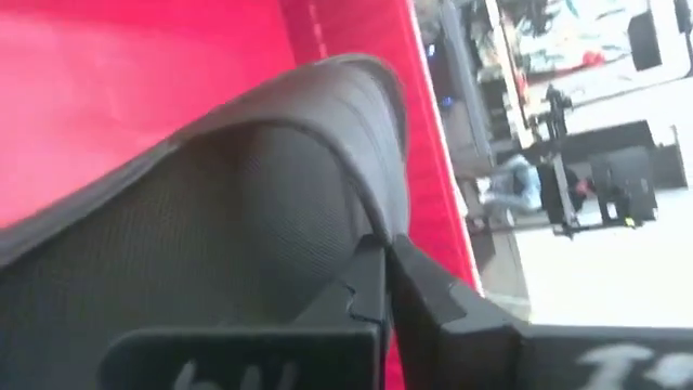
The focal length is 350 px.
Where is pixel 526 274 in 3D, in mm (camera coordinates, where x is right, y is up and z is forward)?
(2015, -903, 3903)

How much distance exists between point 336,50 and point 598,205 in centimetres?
293.1

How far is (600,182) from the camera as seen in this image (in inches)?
102.56

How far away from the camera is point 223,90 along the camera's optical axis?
458 mm

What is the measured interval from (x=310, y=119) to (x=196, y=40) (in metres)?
0.41

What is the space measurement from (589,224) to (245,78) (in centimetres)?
284.7

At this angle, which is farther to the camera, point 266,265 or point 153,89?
point 153,89

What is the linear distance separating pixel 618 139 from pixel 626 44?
0.79 metres

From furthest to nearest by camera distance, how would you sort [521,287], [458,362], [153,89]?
[521,287] → [153,89] → [458,362]

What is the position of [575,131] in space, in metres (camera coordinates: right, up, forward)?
(1.914, 0.516, 2.912)

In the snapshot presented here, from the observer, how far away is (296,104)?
10.6 centimetres

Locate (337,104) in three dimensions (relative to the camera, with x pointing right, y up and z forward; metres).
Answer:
(-0.003, 0.028, 0.112)

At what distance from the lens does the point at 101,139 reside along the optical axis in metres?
0.34

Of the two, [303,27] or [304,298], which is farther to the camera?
[303,27]

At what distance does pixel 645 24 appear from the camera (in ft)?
9.11

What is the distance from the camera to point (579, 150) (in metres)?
2.87

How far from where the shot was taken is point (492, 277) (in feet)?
12.46

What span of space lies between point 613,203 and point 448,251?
9.060 feet

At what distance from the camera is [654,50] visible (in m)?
2.75

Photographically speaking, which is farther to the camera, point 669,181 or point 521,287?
point 521,287

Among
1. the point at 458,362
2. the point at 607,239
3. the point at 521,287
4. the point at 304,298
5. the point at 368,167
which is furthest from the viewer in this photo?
the point at 521,287

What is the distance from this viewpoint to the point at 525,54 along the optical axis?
122.36 inches

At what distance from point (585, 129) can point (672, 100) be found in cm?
61.5
